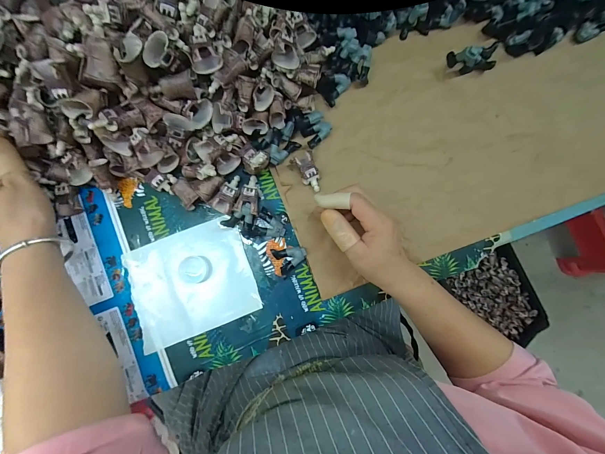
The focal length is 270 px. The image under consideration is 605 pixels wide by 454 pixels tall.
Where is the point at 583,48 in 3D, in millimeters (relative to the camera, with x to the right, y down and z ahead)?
(383, -243, 366)

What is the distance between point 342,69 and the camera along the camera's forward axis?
34.6 centimetres

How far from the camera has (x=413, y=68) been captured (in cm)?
35.1

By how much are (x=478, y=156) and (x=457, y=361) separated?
24.9cm

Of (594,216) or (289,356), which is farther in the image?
(594,216)

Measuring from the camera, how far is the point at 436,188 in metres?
0.335

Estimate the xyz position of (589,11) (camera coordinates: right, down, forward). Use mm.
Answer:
(370, -277, 345)

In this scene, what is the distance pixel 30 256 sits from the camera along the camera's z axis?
0.252 m

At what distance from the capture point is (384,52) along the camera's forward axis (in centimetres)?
35.5

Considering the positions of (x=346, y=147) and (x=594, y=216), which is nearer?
(x=346, y=147)

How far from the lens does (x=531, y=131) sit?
0.349m

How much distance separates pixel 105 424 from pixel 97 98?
0.307 m

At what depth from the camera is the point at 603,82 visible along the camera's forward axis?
1.168 ft

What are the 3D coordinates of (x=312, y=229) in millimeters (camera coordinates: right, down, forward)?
(12, 3, 328)

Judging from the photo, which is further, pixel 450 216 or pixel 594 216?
pixel 594 216

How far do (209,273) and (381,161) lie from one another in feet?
0.831

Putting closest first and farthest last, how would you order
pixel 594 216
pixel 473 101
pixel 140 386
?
pixel 140 386 → pixel 473 101 → pixel 594 216

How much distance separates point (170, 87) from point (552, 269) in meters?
1.473

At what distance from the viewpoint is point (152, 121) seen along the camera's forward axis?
286 millimetres

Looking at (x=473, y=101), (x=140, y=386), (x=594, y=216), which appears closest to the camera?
(x=140, y=386)

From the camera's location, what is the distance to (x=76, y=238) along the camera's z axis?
0.322 metres

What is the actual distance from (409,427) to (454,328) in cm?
13.3

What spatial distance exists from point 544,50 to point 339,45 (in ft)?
0.912
